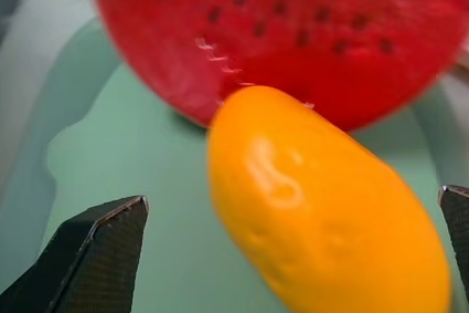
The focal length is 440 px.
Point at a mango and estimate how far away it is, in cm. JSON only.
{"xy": [333, 229], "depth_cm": 13.2}
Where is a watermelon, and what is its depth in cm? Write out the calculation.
Position in the image: (209, 19)
Opposite edges: (99, 13), (444, 68)
Apparent size = sqrt((444 - 99)^2 + (68 - 13)^2) = 349 px
Real size ≈ 14.5 cm
Distance = focal length * real size / apparent size = 440 * 14.5 / 349 = 18.3 cm
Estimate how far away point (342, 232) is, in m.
0.13
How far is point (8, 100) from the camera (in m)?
0.21
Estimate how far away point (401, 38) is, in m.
0.18
